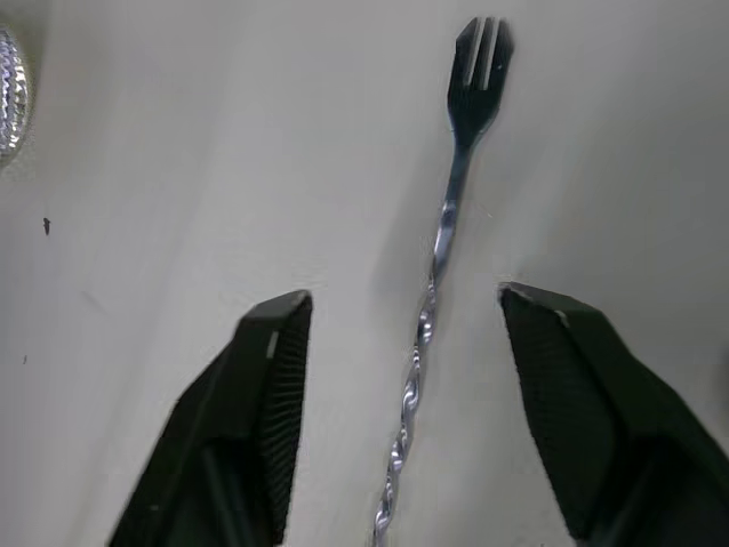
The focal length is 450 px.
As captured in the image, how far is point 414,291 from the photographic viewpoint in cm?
12.8

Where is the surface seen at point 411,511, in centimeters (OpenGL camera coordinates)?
(1.4, -6.9, -13.0)

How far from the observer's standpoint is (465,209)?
0.122 meters

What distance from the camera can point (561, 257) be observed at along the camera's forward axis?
113 mm

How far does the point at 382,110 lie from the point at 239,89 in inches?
2.01

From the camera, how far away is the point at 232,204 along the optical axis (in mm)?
150

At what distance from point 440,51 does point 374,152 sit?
0.032 meters

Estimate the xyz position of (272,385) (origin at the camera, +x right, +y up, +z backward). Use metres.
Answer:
(-0.014, -0.017, -0.068)

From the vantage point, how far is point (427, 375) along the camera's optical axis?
5.01 inches

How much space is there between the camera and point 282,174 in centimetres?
14.2

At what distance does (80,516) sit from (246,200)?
158 millimetres

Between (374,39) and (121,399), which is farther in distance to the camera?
(121,399)

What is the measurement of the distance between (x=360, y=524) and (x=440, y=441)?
38 millimetres

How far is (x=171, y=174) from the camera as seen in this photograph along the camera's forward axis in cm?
15.8

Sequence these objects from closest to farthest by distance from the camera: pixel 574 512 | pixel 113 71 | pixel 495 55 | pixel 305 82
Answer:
pixel 574 512 < pixel 495 55 < pixel 305 82 < pixel 113 71

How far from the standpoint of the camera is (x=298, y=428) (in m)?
0.083

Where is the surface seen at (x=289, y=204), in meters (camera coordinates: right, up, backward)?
(-0.024, 0.022, -0.142)

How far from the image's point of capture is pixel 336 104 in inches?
5.24

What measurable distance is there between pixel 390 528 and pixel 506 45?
13.9 centimetres

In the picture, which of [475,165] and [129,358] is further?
[129,358]

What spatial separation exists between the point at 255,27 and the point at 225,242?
0.070m

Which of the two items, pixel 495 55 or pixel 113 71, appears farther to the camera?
pixel 113 71

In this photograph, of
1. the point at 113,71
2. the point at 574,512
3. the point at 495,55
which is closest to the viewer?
the point at 574,512
